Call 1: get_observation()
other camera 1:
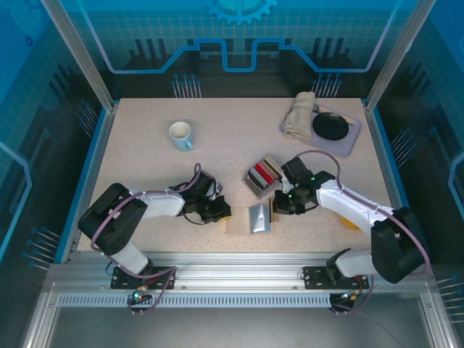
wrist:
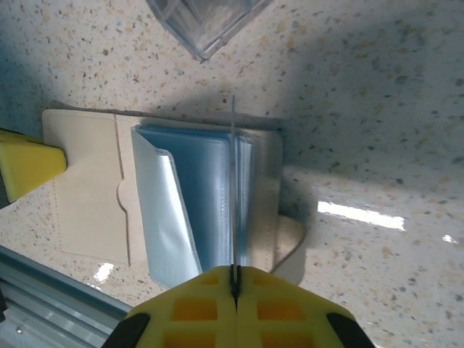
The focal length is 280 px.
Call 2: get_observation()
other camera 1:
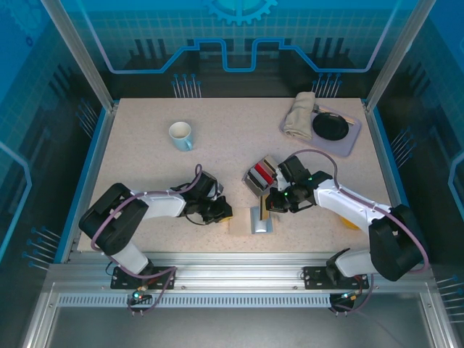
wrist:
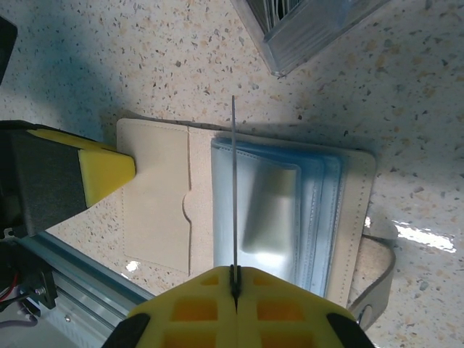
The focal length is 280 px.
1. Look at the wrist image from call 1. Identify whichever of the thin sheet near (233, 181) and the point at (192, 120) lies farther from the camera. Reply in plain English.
Comparing the thin sheet near (233, 181) with the point at (192, 120), the object at greater depth is the point at (192, 120).
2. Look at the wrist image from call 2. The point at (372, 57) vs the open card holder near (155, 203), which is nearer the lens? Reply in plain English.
Depth-wise, of the point at (372, 57) and the open card holder near (155, 203), the nearer is the point at (372, 57).
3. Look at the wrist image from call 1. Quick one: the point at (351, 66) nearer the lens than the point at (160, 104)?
Yes.
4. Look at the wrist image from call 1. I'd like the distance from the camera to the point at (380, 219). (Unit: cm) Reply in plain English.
From where the picture was taken, the point at (380, 219) is about 12.4 centimetres away.
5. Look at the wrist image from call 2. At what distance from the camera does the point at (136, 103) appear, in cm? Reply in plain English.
The point at (136, 103) appears at a camera distance of 18.7 centimetres.
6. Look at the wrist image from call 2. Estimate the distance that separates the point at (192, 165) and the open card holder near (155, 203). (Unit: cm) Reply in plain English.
The distance from the point at (192, 165) to the open card holder near (155, 203) is 5.0 centimetres.
